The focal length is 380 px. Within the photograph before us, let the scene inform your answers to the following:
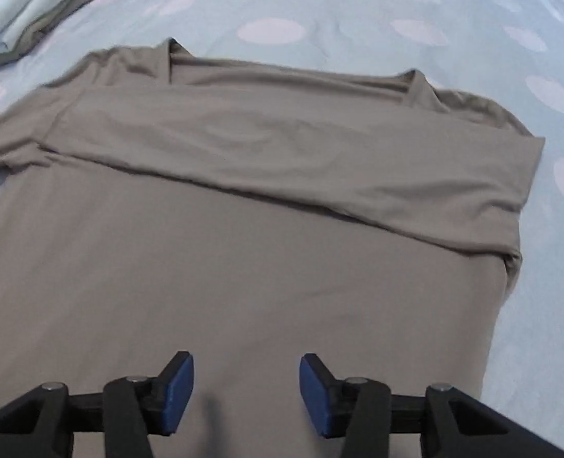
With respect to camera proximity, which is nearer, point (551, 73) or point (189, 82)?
point (189, 82)

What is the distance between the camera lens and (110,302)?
21.9cm

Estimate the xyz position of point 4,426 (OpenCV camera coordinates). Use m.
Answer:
(-0.059, 0.041, 0.059)

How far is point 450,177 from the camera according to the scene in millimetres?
255

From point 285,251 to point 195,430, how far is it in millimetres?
118

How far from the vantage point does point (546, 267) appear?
22.9 cm

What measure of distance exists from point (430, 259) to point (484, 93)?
0.227 metres

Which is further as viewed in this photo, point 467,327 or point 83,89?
point 83,89

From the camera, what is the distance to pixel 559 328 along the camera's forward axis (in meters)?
0.204

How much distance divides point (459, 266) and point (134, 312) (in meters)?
0.202

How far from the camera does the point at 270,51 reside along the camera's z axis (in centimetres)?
37.5

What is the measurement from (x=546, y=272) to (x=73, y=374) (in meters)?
0.319

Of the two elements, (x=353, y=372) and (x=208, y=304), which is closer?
(x=353, y=372)

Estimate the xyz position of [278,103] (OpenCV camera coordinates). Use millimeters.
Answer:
(-2, -105, 311)

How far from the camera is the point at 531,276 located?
8.90 inches

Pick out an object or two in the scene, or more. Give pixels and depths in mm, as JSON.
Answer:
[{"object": "taupe long-sleeved shirt", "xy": [204, 257], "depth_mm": 235}]

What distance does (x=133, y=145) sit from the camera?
0.284 metres

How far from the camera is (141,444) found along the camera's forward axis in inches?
2.35
